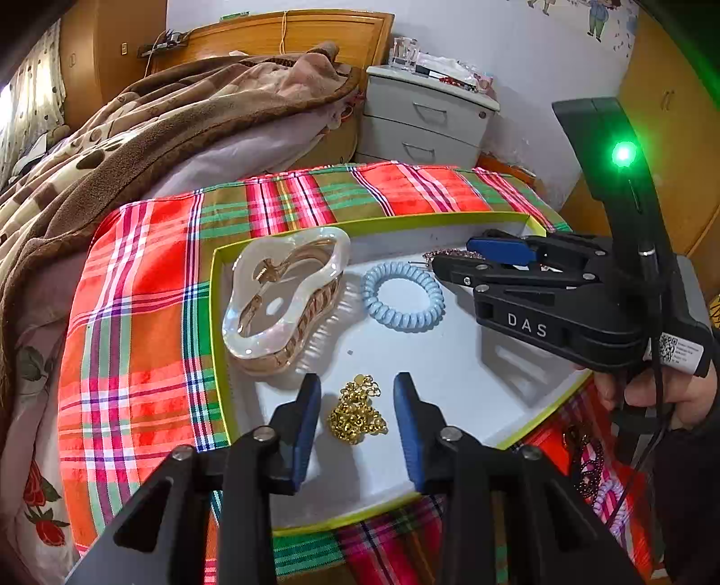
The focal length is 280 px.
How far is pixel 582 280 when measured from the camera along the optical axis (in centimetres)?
9.8

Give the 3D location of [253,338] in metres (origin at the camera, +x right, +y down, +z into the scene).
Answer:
(-0.045, 0.012, 0.115)

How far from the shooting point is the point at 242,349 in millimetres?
112

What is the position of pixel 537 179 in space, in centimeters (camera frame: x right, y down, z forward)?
(84.6, -60.5, 97.6)

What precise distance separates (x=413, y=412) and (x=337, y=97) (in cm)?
68.1

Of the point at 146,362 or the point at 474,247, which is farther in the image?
the point at 474,247

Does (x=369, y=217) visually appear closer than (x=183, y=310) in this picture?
No

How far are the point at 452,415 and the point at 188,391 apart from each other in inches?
5.69

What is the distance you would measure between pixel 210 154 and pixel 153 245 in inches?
10.27

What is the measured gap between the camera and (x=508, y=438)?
10.4 cm

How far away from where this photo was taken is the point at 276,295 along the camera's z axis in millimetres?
167

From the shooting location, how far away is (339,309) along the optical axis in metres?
0.17

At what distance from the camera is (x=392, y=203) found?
0.748ft

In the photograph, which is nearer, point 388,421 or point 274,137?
point 388,421

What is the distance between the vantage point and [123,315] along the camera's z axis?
13.7 centimetres

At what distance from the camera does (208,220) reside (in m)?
0.20

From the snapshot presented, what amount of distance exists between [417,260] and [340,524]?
0.579ft

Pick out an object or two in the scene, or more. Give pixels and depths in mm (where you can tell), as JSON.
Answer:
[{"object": "gold chain", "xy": [357, 412]}, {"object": "pale blue coil hair tie", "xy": [402, 296]}, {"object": "green-rimmed tray", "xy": [216, 315], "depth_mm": 124}]
